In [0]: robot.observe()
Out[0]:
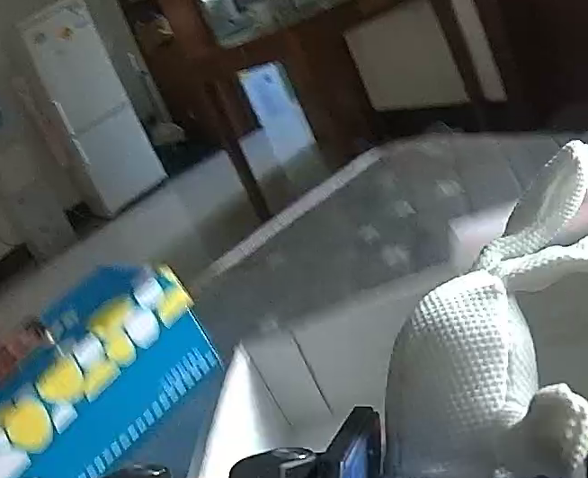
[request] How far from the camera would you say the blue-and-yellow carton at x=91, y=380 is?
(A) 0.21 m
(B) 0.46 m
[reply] (B) 0.46 m
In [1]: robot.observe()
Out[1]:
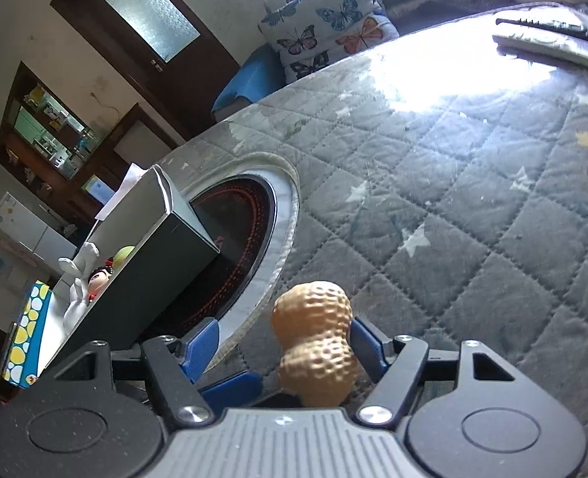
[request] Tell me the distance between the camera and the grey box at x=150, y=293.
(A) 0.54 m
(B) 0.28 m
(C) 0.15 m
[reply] (B) 0.28 m
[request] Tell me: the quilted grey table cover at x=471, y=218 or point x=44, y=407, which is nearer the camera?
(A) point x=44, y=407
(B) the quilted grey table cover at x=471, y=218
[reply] (A) point x=44, y=407
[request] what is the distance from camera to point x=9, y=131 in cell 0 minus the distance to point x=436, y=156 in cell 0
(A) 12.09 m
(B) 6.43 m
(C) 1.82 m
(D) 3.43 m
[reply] (D) 3.43 m
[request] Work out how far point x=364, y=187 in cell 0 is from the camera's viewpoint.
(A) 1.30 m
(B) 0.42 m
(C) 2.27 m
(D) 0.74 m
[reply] (D) 0.74 m
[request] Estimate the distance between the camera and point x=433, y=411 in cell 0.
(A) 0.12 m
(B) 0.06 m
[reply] (A) 0.12 m
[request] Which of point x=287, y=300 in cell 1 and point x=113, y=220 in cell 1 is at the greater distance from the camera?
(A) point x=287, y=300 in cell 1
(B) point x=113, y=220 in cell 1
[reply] (B) point x=113, y=220 in cell 1
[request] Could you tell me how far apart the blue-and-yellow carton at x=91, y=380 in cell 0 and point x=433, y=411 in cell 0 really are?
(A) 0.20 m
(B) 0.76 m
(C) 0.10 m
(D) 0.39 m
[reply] (D) 0.39 m
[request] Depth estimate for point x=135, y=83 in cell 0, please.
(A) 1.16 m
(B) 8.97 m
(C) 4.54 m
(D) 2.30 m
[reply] (C) 4.54 m
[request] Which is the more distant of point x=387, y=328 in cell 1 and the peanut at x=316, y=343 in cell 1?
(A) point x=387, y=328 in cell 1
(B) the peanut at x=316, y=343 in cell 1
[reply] (A) point x=387, y=328 in cell 1
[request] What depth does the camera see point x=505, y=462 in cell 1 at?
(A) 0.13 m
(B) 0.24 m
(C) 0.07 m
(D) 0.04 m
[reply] (D) 0.04 m
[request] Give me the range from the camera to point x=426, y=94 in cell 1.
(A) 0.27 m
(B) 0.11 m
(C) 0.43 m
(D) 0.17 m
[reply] (A) 0.27 m
